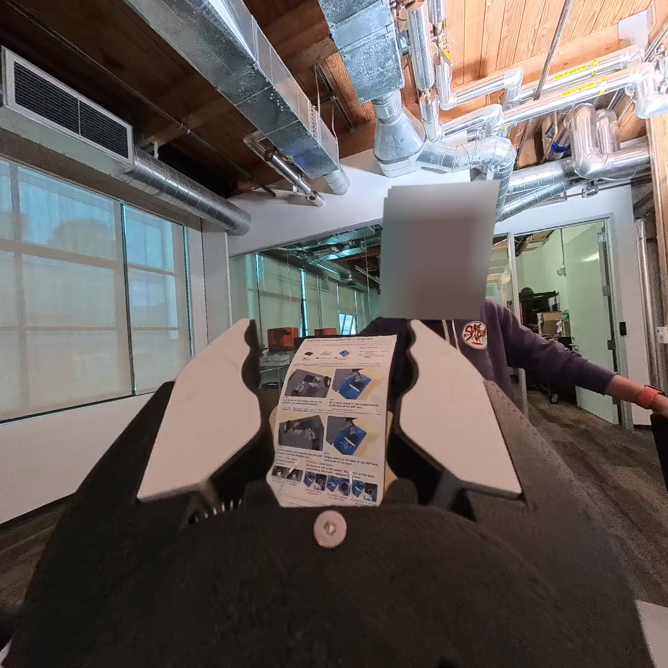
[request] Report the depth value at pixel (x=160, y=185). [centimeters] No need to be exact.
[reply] I'd say 255 centimeters.
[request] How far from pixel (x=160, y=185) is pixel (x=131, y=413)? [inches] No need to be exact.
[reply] Estimated: 88 inches.
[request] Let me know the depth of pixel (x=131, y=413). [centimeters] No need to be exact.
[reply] Looks like 285 centimeters.
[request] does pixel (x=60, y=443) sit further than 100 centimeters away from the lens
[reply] Yep.
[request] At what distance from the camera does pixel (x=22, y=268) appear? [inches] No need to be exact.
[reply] Around 89 inches.
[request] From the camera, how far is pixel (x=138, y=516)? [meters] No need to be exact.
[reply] The camera is 0.06 meters from pixel (x=138, y=516).
